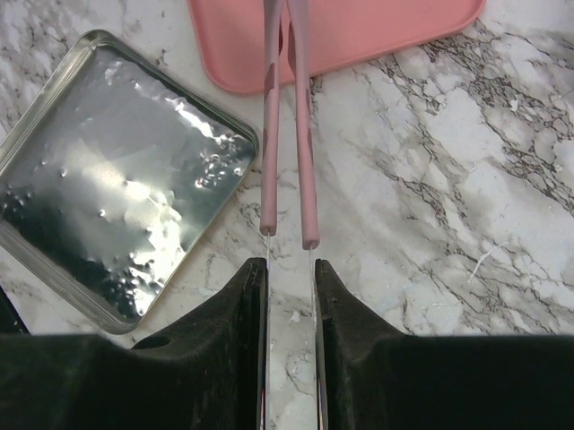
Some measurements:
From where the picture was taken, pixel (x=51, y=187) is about 321 mm away.
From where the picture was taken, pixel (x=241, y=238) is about 295 mm away.
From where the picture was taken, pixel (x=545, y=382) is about 30 mm away.
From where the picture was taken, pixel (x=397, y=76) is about 292 mm away.
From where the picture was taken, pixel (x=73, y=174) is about 320 mm away.
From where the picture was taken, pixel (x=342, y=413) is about 58 mm away.
